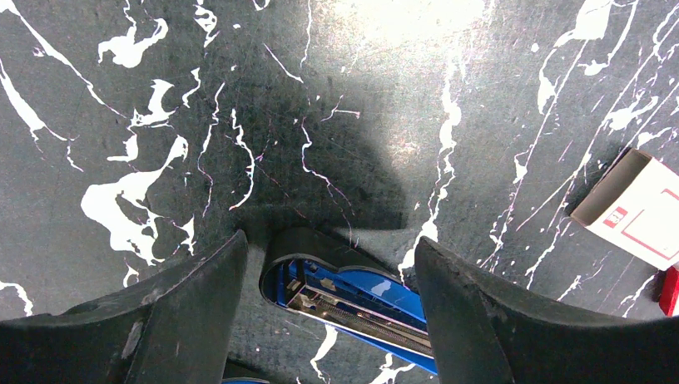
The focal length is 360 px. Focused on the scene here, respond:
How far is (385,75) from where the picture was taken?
126 millimetres

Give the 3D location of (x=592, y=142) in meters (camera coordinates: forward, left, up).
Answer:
(0.155, -0.109, 0.021)

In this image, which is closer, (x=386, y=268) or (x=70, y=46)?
(x=70, y=46)

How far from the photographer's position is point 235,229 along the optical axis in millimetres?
146

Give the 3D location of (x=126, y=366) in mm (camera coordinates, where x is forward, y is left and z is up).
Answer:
(64, 39, -32)

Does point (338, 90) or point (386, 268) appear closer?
point (338, 90)

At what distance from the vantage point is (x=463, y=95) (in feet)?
0.442

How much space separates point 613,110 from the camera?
14.9 centimetres

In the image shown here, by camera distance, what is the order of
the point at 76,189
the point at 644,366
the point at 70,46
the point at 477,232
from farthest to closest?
the point at 477,232 > the point at 76,189 > the point at 70,46 > the point at 644,366

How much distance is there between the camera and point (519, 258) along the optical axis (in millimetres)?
181

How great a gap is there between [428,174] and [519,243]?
0.066 meters

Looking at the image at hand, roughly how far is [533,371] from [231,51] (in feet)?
0.376

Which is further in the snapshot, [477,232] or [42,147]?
[477,232]

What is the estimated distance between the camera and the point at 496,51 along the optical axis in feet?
0.424

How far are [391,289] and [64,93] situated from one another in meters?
0.136

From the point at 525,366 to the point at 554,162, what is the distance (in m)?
0.120

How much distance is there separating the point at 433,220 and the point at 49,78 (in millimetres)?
150

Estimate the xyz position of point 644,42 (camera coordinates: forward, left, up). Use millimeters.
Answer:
(137, -116, 57)

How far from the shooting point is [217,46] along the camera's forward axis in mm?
113

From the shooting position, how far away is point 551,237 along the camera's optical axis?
0.585ft

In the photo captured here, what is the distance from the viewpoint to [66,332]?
49 mm

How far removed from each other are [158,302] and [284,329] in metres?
0.113

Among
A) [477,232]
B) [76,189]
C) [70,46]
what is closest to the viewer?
[70,46]
